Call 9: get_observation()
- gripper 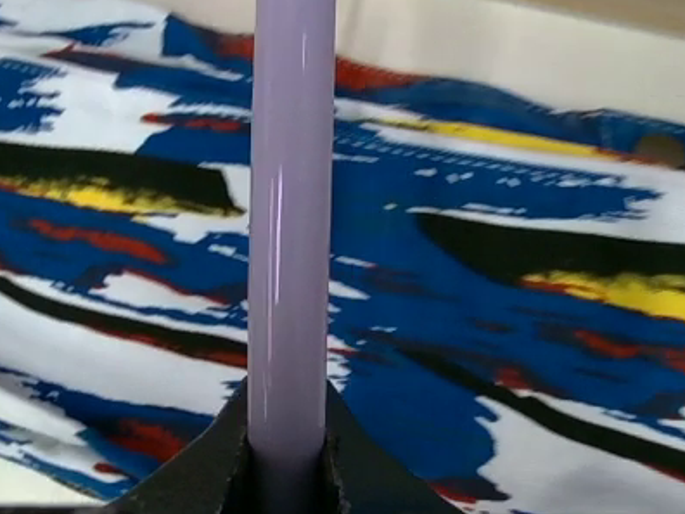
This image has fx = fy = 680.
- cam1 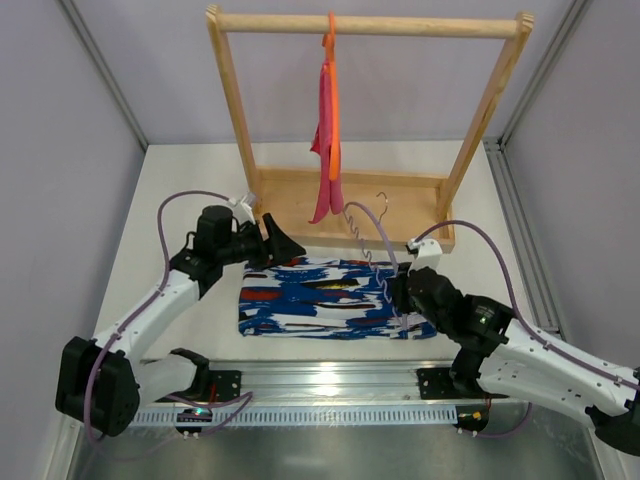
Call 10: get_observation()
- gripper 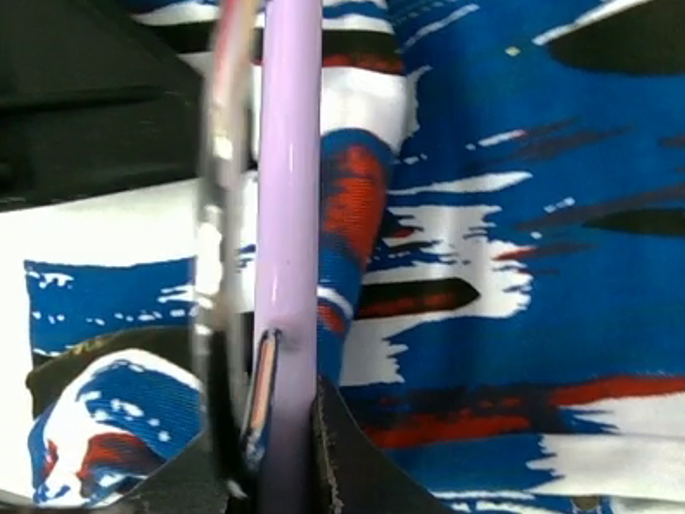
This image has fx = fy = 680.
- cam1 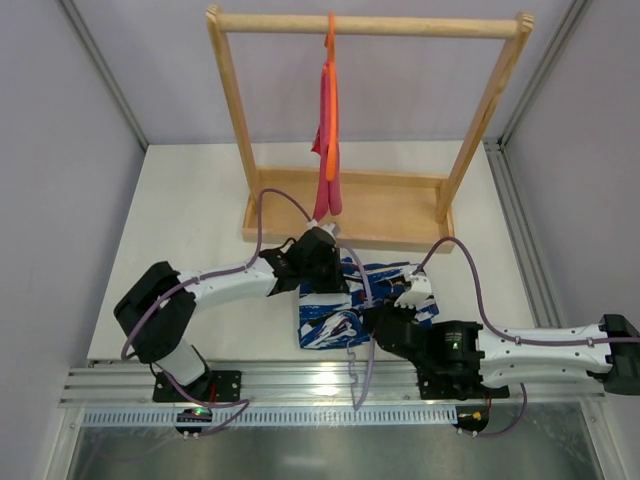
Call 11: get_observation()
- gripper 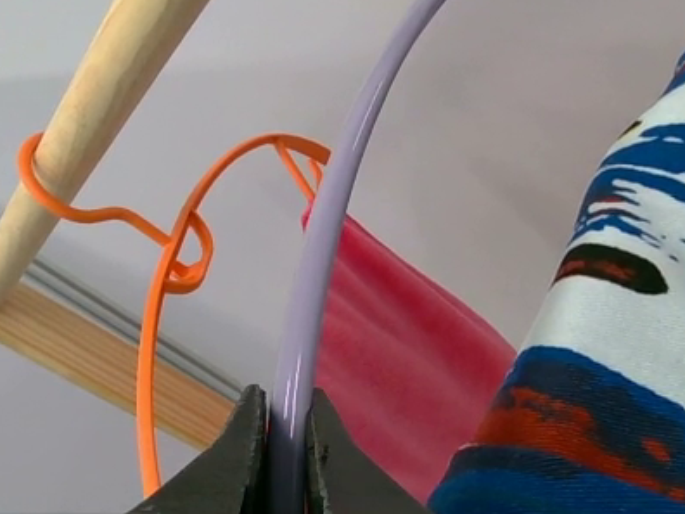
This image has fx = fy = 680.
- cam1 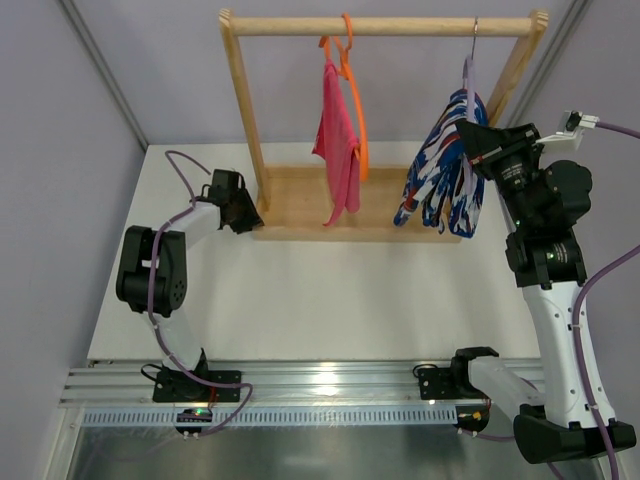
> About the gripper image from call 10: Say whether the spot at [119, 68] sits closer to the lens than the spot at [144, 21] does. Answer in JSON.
{"value": true}
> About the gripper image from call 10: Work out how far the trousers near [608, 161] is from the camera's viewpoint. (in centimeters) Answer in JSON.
{"value_cm": 19.5}
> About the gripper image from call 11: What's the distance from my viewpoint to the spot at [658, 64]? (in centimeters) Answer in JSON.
{"value_cm": 52.3}
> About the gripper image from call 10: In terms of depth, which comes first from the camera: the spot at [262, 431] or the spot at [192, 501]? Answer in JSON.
{"value": "spot at [192, 501]"}
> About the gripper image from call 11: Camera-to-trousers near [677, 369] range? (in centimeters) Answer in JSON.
{"value_cm": 14.4}
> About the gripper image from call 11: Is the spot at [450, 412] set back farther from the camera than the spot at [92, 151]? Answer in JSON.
{"value": true}
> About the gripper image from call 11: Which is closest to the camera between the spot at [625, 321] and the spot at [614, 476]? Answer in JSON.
{"value": "spot at [614, 476]"}
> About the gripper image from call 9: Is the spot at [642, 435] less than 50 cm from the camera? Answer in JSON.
{"value": true}
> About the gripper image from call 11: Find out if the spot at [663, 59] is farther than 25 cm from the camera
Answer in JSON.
{"value": true}
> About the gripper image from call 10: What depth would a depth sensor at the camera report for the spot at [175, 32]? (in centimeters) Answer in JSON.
{"value_cm": 21.3}
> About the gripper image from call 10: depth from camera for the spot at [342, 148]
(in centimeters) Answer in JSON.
{"value_cm": 18.2}
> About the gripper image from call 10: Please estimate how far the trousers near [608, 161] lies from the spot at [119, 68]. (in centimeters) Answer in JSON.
{"value_cm": 13.4}
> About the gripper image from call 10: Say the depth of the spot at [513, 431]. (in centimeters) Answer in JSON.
{"value_cm": 19.2}
